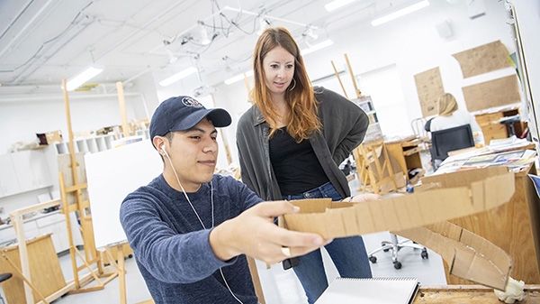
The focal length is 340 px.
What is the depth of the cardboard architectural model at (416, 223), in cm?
41.2
